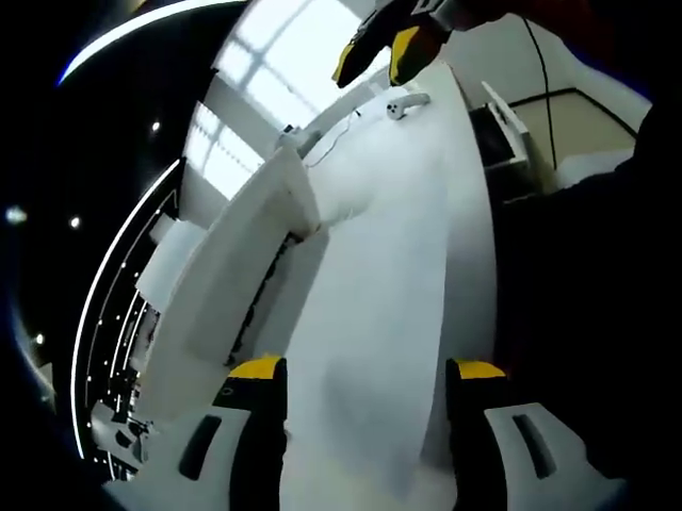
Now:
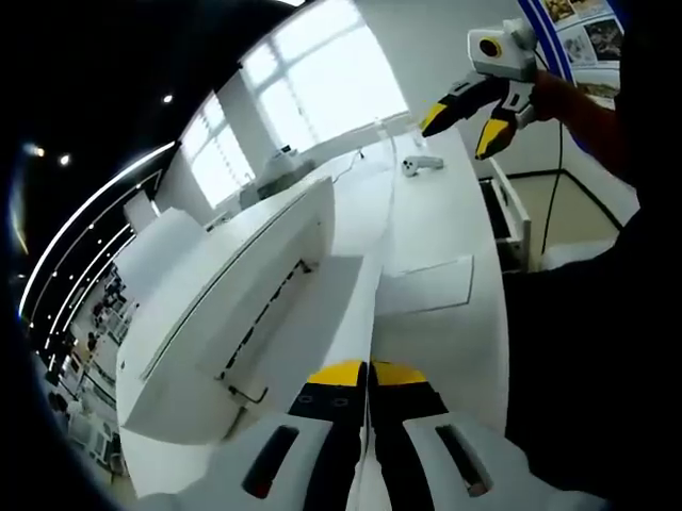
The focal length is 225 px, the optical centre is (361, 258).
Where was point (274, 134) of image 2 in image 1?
[272, 119]
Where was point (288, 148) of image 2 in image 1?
[290, 127]
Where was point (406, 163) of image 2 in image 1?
[390, 107]
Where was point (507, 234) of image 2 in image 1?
[511, 155]
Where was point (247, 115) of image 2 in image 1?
[240, 110]
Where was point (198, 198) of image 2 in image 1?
[219, 199]
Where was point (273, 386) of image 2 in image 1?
hidden
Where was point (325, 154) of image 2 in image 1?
[329, 122]
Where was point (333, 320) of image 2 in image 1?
[307, 289]
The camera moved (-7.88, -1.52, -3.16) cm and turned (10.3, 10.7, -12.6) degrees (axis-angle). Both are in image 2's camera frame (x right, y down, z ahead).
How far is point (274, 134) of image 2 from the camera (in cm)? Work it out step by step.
In image 1: (272, 119)
Lens distortion: too large to triangulate
Depth: about 244.9 cm
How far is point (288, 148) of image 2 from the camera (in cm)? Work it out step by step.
In image 1: (290, 127)
Lens distortion: too large to triangulate
Depth: about 230.4 cm
